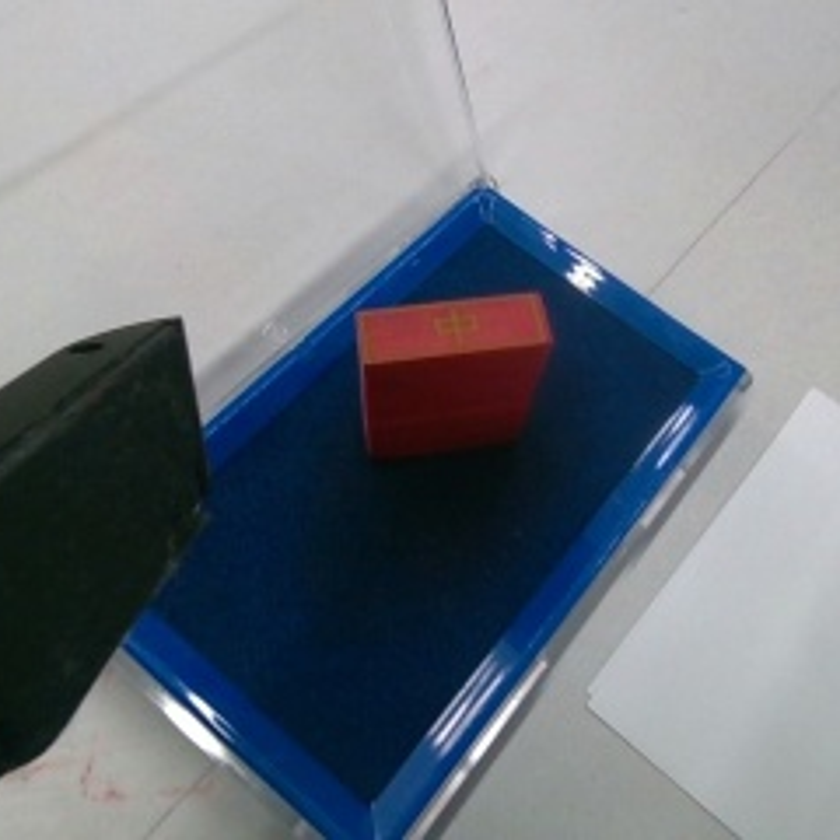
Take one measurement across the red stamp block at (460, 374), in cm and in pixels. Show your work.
Real size ≈ 3.2 cm
Endpoints: (361, 386), (542, 366)
Size in the image = √((542 − 361)² + (386 − 366)²) = 182 px
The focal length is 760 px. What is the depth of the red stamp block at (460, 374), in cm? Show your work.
Distance from the camera = focal length × real size ÷ size in the image = 760 × 3.2 ÷ 182 = 13.4 cm
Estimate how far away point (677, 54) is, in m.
0.26
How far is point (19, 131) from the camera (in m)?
0.20
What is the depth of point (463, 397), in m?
0.14
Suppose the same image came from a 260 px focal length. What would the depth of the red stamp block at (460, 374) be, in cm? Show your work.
Distance from the camera = focal length × real size ÷ size in the image = 260 × 3.2 ÷ 182 = 4.6 cm
